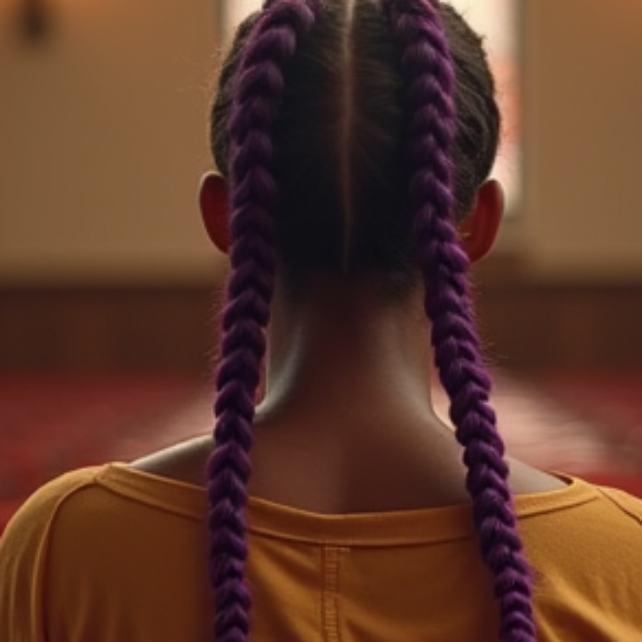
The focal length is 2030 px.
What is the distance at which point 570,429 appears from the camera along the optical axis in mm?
8554

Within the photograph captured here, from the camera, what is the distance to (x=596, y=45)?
16066 millimetres

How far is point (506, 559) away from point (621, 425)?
7.42 m

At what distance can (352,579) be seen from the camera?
1.51 meters

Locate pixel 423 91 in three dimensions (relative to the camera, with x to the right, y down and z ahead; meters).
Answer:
(0.08, -0.17, 1.53)

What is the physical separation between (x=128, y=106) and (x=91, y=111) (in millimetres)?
302

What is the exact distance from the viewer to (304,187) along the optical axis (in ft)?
5.10

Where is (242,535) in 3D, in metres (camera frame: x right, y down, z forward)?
(-0.06, 0.16, 1.49)

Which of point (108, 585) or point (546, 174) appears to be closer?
point (108, 585)

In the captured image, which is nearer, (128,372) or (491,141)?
(491,141)

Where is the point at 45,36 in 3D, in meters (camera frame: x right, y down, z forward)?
(-2.20, -2.27, 16.21)

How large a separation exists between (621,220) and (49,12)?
4.84 meters

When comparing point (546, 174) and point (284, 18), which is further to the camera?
point (546, 174)

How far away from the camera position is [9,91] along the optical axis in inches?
640

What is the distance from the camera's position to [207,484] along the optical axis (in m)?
1.53

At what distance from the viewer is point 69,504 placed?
1.54 metres

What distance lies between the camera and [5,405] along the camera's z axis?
425 inches

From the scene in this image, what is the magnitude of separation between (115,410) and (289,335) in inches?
322

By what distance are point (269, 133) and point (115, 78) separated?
585 inches

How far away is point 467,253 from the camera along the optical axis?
164cm

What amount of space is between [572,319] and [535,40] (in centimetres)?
225
